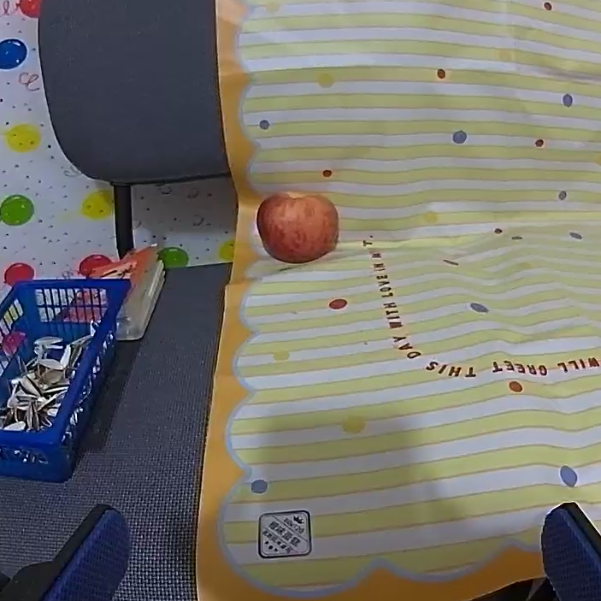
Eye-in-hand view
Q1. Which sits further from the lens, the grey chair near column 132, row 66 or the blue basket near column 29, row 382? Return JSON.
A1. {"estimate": "grey chair"}

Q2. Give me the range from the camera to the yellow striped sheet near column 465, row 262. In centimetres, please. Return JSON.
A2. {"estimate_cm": 49.6}

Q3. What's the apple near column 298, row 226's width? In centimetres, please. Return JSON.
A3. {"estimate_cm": 8.0}

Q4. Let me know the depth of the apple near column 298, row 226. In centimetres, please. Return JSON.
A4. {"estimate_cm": 47.4}

